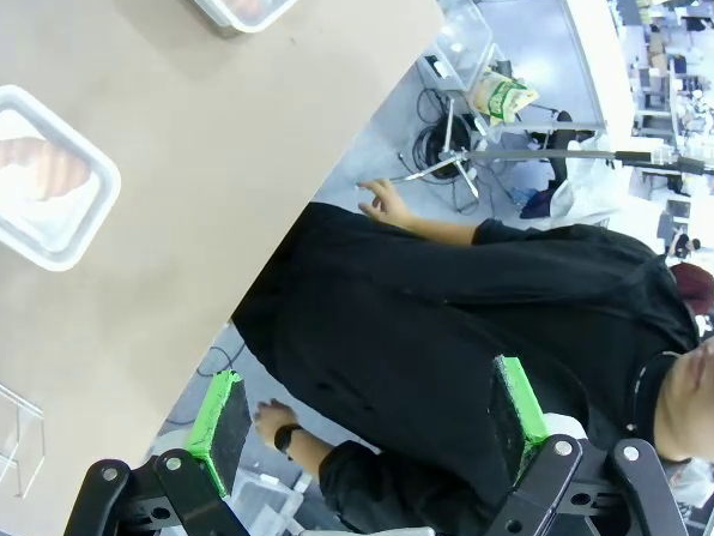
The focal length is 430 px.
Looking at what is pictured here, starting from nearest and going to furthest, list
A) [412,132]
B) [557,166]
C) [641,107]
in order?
[412,132], [557,166], [641,107]

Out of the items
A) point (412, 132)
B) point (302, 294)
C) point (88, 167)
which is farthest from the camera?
point (412, 132)

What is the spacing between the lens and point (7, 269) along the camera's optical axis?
1.246 ft

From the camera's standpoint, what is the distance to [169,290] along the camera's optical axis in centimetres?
52.6

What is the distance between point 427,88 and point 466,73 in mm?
238

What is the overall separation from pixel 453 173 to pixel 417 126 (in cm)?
29.9

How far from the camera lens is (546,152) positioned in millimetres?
1730

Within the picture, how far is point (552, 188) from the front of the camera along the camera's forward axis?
8.260 feet

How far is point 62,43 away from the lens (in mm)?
378

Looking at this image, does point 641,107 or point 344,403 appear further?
point 641,107

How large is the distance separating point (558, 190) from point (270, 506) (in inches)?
90.95

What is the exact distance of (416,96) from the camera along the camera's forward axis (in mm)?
2018

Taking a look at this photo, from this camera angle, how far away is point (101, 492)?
7.6 cm

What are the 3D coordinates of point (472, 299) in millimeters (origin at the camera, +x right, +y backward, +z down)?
(146, -538, 39)

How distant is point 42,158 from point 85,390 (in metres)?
0.28

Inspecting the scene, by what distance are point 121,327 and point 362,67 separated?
1.798 feet

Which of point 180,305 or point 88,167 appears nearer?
point 88,167

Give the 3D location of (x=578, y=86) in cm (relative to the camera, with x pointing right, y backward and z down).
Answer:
(137.1, -232.5, -113.1)

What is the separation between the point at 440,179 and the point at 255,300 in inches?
62.43

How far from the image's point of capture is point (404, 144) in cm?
200.8

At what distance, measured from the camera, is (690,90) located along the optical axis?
413.2cm

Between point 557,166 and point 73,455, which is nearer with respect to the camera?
point 73,455

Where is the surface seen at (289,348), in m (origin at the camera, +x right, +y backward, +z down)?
(-0.109, -0.689, 0.128)
